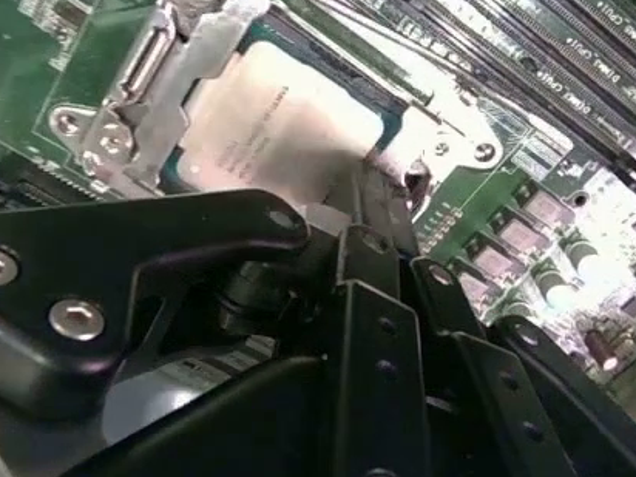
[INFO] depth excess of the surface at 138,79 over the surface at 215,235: 2 in
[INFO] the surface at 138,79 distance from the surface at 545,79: 4 in
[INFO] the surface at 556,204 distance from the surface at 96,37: 5 in
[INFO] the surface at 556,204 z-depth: 7 in
